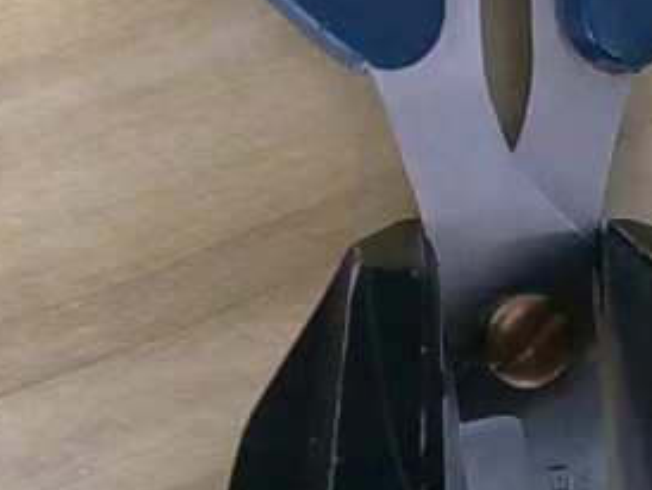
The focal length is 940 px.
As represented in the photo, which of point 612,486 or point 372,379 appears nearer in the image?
point 372,379

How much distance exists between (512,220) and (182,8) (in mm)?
45

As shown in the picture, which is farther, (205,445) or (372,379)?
(205,445)

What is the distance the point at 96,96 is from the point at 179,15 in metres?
0.013

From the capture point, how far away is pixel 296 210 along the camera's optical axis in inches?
4.43

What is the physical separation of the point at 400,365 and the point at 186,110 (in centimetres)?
4.8

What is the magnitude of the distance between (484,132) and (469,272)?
0.015 meters

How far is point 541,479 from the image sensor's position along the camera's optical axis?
0.104m

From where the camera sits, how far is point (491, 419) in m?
0.102

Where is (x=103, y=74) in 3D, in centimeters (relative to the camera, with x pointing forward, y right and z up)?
(11.0, -2.5, 2.0)

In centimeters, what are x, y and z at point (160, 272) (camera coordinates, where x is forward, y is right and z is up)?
(11.4, -1.9, -0.3)

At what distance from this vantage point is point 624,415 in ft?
0.285

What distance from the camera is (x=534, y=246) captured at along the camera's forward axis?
3.81 inches

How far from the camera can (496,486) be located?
4.08 inches

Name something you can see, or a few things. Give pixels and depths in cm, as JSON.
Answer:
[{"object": "blue-handled scissors", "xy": [498, 172], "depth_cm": 9.4}]

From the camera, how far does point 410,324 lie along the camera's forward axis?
3.11 inches

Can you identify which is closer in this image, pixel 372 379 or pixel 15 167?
pixel 372 379

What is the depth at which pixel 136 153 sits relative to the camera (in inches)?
4.39
